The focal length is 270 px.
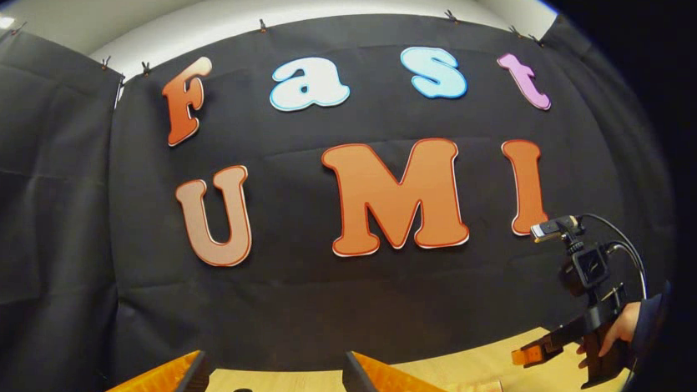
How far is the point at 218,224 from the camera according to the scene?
0.718m

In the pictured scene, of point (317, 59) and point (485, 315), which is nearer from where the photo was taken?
point (485, 315)

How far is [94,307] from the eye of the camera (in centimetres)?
50.1

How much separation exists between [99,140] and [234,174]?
692 mm

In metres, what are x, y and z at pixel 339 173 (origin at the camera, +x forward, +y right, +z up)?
(0.747, -0.023, 0.073)

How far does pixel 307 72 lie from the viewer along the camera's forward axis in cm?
82.1

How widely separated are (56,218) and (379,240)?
1.034 metres

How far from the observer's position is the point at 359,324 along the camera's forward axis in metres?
0.684

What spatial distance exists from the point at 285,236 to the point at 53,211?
0.799 metres

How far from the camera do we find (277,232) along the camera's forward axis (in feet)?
2.353

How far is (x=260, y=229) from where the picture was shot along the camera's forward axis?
28.22 inches

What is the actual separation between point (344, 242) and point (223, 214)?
36.8 centimetres

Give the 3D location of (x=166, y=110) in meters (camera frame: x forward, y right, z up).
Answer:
(0.797, -0.642, 0.410)

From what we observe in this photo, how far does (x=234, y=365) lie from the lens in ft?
2.080

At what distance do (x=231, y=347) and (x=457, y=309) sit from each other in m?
0.722

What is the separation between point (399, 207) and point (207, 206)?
1.850 feet

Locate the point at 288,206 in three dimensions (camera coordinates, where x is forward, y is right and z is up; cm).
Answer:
(73.0, -16.6, -3.2)

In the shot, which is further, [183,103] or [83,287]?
[183,103]

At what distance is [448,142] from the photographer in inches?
30.42

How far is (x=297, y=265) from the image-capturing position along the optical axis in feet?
2.309

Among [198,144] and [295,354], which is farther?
[198,144]
